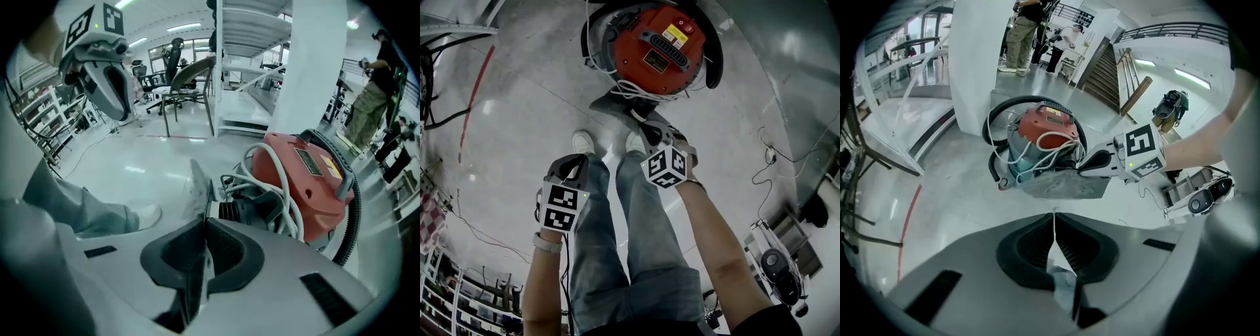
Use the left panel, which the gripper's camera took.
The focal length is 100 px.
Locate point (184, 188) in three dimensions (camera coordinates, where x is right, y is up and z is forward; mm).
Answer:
(-143, -128, 580)

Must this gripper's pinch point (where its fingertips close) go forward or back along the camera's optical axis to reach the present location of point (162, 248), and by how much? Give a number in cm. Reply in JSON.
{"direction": "back", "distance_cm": 5.5}

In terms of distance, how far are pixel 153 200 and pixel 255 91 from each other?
8.463 ft

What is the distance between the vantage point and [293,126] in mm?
484

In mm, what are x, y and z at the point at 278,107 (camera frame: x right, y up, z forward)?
(487, 419, 542)

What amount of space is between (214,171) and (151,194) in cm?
43.1

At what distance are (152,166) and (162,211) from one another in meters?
0.366

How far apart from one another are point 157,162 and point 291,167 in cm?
79.2

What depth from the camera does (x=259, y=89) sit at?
1935 millimetres

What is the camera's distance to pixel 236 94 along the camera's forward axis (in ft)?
5.011

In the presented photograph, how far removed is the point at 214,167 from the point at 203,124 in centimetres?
66.3

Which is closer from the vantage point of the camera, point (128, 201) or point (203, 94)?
point (128, 201)

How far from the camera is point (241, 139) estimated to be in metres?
0.917

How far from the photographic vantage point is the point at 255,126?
33.47 inches

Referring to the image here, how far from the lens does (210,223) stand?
0.314 feet

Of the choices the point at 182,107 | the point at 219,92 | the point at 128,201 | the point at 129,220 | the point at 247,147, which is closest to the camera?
the point at 129,220

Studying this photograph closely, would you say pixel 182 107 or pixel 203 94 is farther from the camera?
pixel 182 107

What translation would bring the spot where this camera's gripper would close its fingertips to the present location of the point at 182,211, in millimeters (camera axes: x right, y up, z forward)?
(-134, -179, 387)

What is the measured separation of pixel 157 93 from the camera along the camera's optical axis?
2.129 feet

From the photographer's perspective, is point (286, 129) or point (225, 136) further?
point (225, 136)

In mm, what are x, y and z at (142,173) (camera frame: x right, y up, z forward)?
(-492, -41, 653)

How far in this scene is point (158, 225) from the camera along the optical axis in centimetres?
43.1

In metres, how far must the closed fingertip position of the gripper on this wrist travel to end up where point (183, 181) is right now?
0.531

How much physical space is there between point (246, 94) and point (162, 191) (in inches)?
88.19

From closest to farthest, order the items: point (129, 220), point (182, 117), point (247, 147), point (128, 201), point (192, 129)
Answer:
point (129, 220) → point (128, 201) → point (247, 147) → point (192, 129) → point (182, 117)

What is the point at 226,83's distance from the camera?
9.134 ft

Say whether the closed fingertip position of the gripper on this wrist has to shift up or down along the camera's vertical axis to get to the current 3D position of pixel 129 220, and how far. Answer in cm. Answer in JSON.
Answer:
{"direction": "down", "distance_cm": 17.4}
